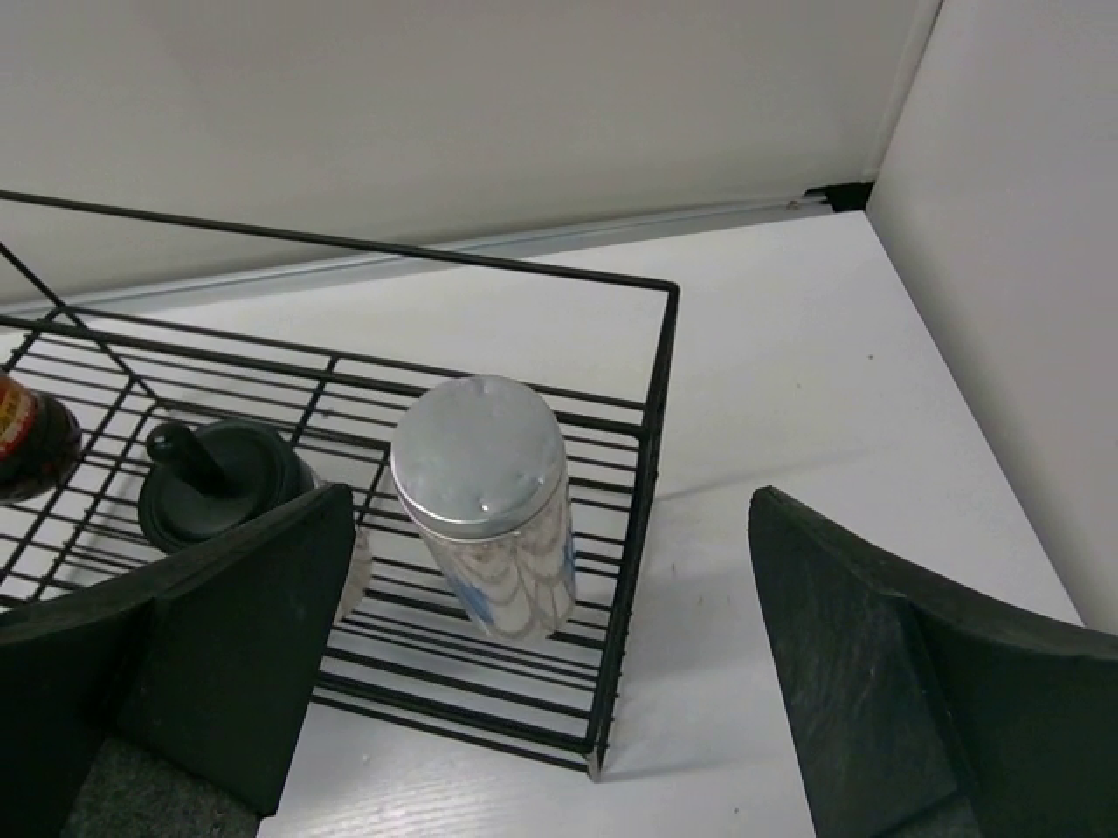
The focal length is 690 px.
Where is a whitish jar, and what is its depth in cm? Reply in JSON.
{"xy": [479, 454], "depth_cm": 22.3}
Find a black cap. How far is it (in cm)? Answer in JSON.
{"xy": [219, 475], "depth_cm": 26.2}
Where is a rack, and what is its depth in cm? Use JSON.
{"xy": [406, 662], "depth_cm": 46.8}
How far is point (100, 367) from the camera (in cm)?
61.4
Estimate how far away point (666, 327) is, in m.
0.303
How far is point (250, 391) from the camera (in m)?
0.593
